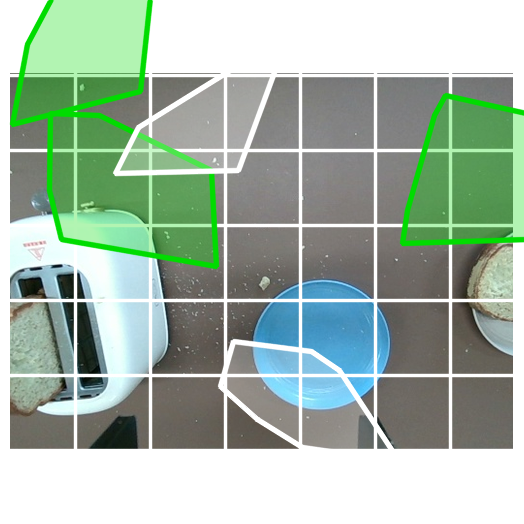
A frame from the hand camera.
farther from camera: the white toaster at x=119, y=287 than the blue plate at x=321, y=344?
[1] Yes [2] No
2
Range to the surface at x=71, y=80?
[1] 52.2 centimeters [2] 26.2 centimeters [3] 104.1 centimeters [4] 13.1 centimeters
1
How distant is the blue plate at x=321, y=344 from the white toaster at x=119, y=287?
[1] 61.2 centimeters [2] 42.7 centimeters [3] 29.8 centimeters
3
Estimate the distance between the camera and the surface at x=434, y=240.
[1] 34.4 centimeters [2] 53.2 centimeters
2
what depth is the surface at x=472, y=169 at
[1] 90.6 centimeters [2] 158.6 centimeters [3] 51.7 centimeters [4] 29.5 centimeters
3
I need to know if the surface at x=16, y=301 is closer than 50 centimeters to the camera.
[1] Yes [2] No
1
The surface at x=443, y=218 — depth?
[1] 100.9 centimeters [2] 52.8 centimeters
2
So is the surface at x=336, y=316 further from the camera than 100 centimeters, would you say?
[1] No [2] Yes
1
